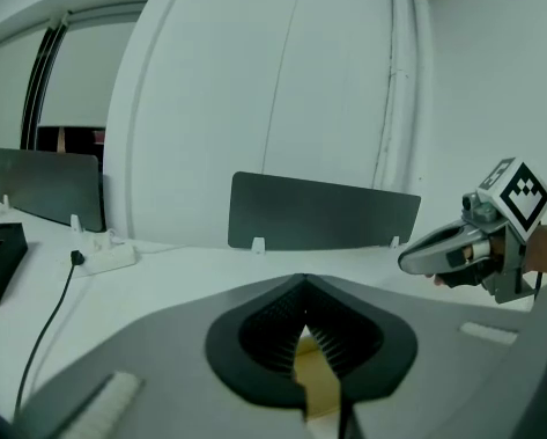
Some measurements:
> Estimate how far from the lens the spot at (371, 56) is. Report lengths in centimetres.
49.1cm
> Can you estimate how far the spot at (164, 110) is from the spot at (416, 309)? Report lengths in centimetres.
70.9cm
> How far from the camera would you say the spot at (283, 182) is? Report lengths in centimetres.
50.2cm
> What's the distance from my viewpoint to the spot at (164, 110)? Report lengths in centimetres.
47.5cm
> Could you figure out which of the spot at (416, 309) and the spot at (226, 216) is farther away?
the spot at (226, 216)
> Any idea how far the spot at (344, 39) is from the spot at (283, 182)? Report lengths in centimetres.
68.1cm
